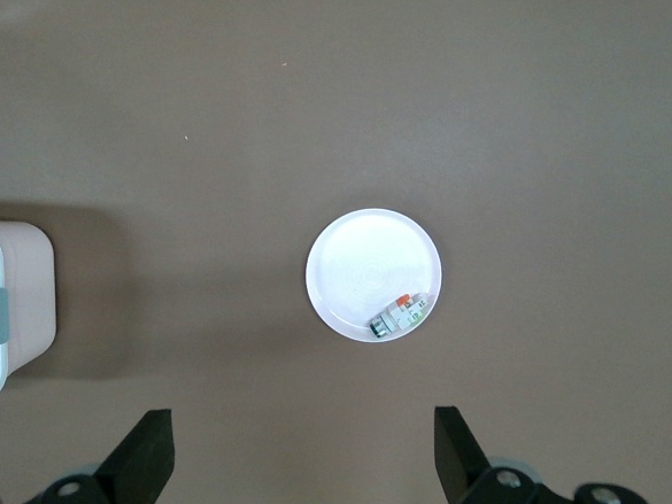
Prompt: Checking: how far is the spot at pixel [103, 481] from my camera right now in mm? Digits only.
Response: 112

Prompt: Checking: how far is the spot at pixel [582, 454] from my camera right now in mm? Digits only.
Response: 643

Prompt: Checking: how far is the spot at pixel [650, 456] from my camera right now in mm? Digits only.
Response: 640

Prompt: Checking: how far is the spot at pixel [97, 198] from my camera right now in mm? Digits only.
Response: 623

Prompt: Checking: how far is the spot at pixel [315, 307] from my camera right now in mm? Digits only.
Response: 614

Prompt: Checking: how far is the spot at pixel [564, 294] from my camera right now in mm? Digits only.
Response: 618

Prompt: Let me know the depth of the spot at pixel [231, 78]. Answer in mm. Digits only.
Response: 600

